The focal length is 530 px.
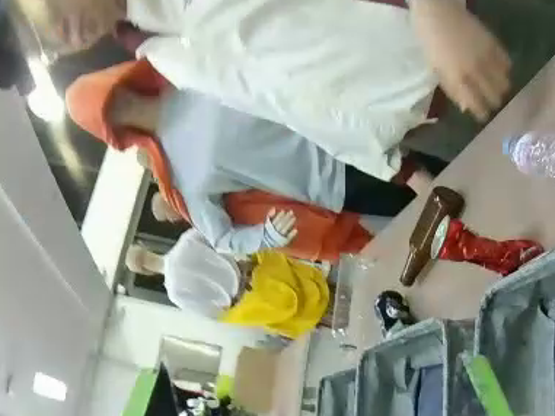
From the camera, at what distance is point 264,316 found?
8.576 feet

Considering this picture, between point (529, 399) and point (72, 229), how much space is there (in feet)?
14.41

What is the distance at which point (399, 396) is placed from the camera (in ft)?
2.59

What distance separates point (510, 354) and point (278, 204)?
1.01 meters

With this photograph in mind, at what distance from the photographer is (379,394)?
792 mm

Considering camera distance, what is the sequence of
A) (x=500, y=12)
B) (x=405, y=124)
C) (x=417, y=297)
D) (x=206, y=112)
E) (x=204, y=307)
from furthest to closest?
1. (x=204, y=307)
2. (x=206, y=112)
3. (x=417, y=297)
4. (x=405, y=124)
5. (x=500, y=12)

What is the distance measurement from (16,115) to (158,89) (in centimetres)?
211.7

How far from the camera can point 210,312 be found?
102.93 inches

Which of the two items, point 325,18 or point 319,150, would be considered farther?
point 319,150

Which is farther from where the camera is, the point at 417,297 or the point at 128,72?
the point at 128,72

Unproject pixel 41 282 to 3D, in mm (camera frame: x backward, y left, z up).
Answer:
(-3721, 1803, -553)

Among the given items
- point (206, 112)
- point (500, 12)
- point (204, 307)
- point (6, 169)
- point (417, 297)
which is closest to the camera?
point (500, 12)

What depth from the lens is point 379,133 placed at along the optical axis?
824 millimetres

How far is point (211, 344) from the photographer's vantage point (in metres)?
5.03

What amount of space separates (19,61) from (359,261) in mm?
929

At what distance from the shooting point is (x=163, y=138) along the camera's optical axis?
1398 millimetres

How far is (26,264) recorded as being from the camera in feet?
11.27

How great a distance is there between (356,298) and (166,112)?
69.1cm

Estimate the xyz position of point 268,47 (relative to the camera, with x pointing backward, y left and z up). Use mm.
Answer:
(-763, 14, 240)

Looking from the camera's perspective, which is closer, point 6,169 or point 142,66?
point 142,66

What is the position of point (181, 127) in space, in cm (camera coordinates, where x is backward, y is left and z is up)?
(-135.5, 25.2, 21.2)

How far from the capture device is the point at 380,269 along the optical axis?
1.16m

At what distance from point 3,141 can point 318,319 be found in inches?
83.15
